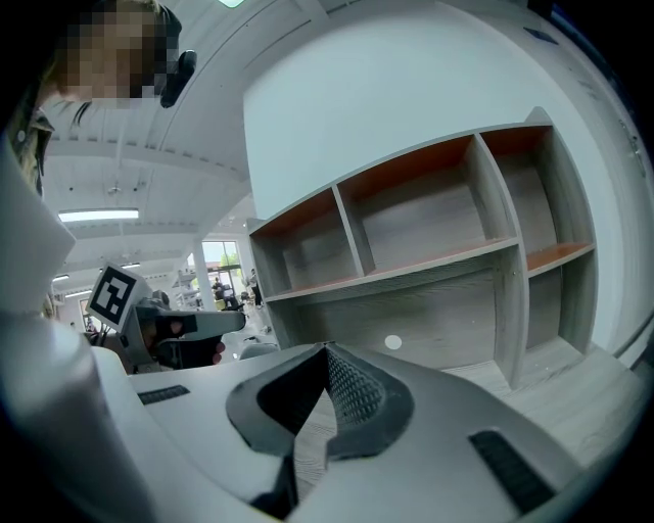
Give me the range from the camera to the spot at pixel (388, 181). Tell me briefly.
Close to 32.9 cm.
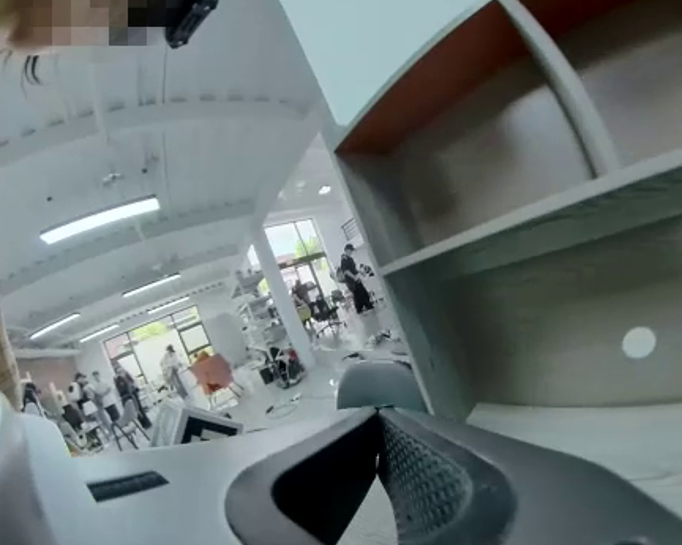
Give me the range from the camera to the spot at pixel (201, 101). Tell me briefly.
Close to 167.6 cm.
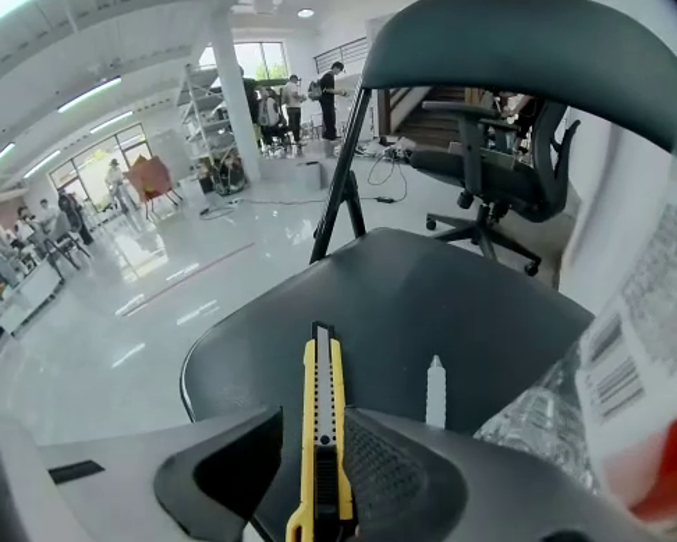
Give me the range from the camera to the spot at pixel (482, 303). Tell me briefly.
Close to 21.2 cm.
